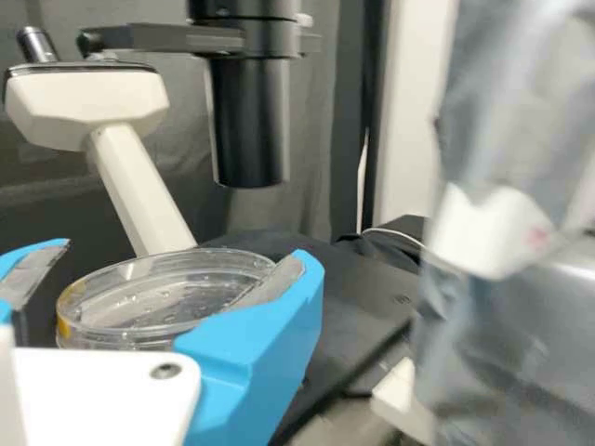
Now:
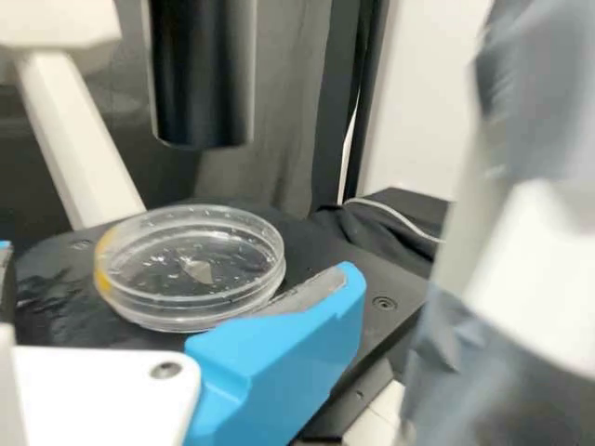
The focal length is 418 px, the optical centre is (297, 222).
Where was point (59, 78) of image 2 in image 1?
[125, 144]
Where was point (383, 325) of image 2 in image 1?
[398, 314]
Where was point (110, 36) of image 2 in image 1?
[160, 106]
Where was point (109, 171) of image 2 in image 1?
[167, 214]
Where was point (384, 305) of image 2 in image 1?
[400, 301]
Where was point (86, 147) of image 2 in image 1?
[149, 196]
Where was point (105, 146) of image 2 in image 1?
[163, 194]
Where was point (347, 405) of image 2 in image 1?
[374, 371]
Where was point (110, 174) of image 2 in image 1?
[168, 216]
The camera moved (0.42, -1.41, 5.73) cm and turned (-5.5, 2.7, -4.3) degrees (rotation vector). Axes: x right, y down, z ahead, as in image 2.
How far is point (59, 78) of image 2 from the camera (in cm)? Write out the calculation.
In image 1: (125, 144)
Lens distortion: small
Corrected for the turn = (125, 144) rotated by (5.5, -2.7, 4.3) degrees = (105, 85)
Disparity in x = 105 - 59 = 46 px
Pixels from centre = 105 - 297 = -192 px
Depth = (focal length * move right - pixels from centre * move ahead) / disparity = (418 * 0.42 - (-192) * 5.73) / 46 = (175.56 - (-1100.16)) / 46 = 1275.72 / 46 = 27.7 cm
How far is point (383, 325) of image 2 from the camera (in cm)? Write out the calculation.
In image 1: (398, 314)
Lens distortion: small
Corrected for the turn = (398, 314) rotated by (5.5, -2.7, 4.3) degrees = (370, 278)
Disparity in y = 278 - 325 = -47 px
Pixels from centre = 278 - 222 = 56 px
Depth = (focal length * move down - pixels from centre * move ahead) / disparity = (418 * (-1.41) - 56 * 5.73) / (-47) = (-589.38 - 320.88) / (-47) = -910.26 / (-47) = 19.4 cm
